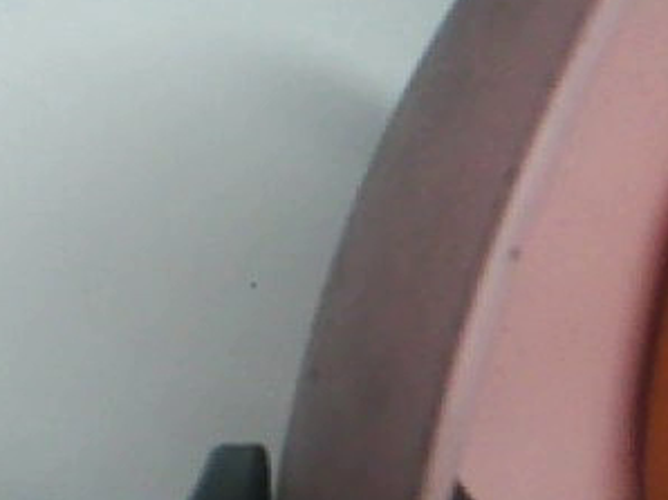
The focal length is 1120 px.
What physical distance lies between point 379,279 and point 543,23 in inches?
0.99

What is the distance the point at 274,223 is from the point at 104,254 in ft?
0.162

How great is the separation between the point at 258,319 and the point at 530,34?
7.35 inches

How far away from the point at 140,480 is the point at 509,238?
0.187 meters

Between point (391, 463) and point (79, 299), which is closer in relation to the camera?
point (391, 463)

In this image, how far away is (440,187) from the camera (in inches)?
3.63

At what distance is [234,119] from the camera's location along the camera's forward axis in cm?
26.4

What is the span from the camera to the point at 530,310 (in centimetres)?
14.0

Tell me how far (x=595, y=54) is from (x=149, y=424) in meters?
0.185

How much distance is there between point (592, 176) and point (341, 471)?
0.068 meters

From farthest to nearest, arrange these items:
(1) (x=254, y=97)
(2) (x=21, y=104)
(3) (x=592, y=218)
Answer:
1. (1) (x=254, y=97)
2. (2) (x=21, y=104)
3. (3) (x=592, y=218)

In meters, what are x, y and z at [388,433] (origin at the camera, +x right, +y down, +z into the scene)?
(0.004, 0.014, 0.086)

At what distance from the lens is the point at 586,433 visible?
0.497ft

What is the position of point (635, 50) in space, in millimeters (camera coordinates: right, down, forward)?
(38, -25, 141)

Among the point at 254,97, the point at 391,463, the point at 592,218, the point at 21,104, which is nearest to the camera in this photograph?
the point at 391,463

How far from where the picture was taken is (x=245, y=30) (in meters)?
0.264

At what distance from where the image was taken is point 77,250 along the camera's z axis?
23.6 cm

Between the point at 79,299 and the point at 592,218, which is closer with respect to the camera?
the point at 592,218

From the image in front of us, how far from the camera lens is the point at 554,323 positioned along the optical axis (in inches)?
5.66

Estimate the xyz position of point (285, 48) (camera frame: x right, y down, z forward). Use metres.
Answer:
(-0.012, -0.049, 0.273)

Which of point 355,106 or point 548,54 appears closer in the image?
point 548,54

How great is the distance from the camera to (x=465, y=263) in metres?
0.086

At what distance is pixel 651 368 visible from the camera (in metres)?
0.161
